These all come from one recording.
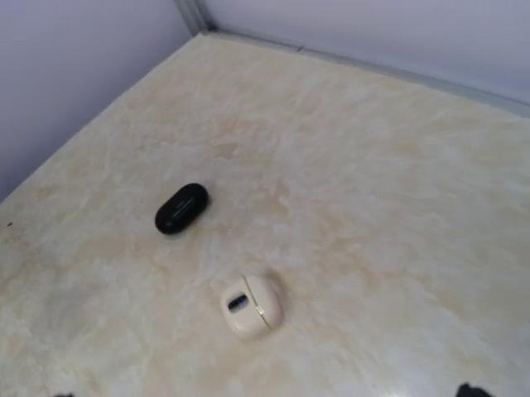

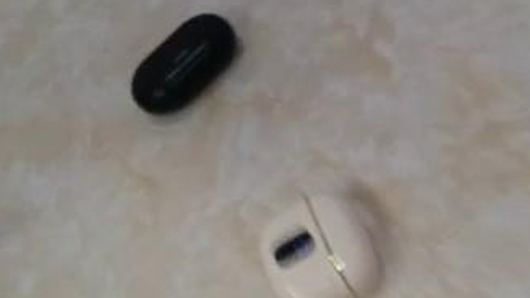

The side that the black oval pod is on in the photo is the left.
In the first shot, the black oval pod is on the left.
